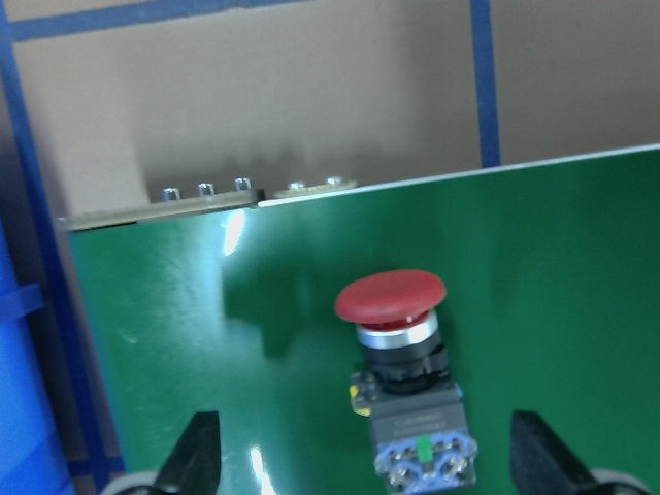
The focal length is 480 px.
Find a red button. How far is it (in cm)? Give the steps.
Pixel: (388, 296)
Endpoints: (335, 304), (445, 288)
Apparent size = √((445 - 335)² + (304 - 288)²) = 111 px
Physical size ≈ 4.3 cm
Distance from the camera = focal length · physical size / apparent size = 480 · 4.3 / 111 = 18.6 cm
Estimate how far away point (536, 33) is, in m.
0.239
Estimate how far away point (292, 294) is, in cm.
19.2
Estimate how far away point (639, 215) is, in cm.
18.5
